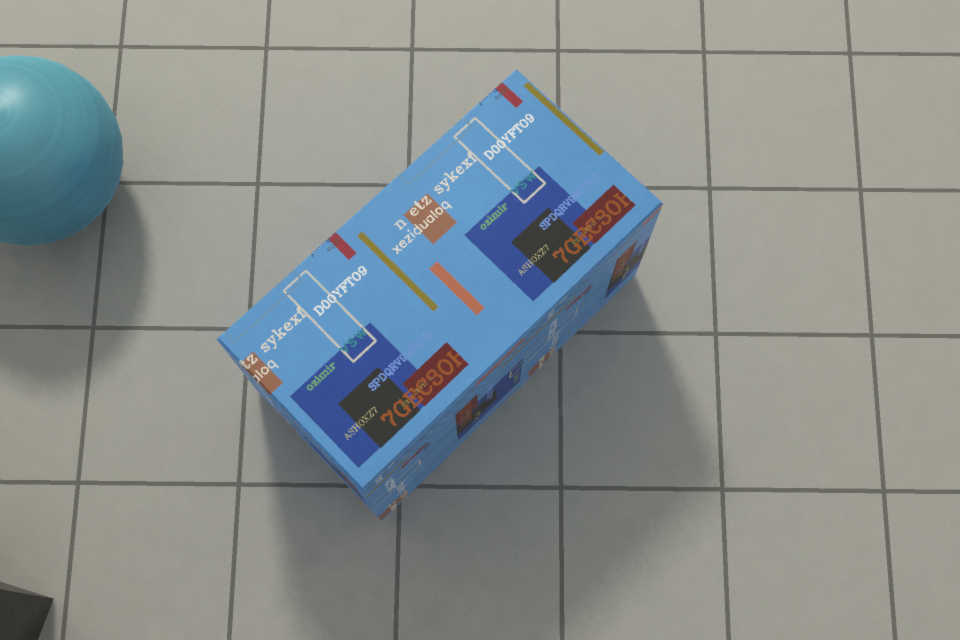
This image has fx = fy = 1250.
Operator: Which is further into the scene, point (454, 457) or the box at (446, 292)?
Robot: Point (454, 457).
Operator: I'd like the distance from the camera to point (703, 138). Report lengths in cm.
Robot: Approximately 48.1cm.
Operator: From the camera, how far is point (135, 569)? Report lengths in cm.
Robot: Approximately 43.7cm.
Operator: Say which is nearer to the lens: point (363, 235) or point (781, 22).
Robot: Point (363, 235).
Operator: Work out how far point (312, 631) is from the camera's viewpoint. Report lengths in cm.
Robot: Approximately 43.1cm.
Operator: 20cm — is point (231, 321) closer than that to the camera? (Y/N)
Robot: N.
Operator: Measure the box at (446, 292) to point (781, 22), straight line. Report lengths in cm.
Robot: Approximately 20.1cm.
